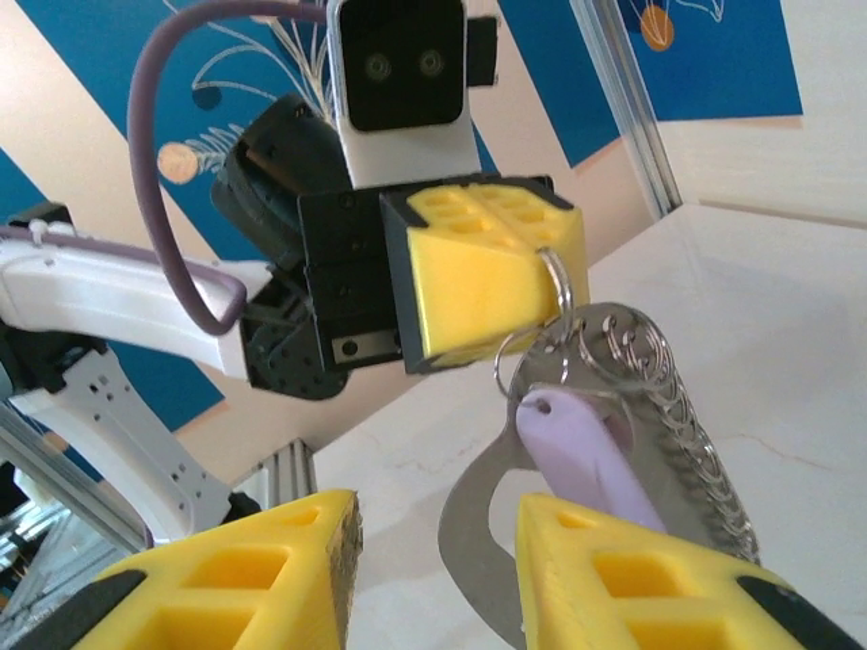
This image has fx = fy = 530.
> What lateral offset do the fingertips have to make up to be aligned with the lilac-headed key at (583, 440)? Round it.
Right 3 cm.
> Compute the distance along the gripper's forward axis from the finger tips to the lilac-headed key at (583, 440). Round it.
2 cm.
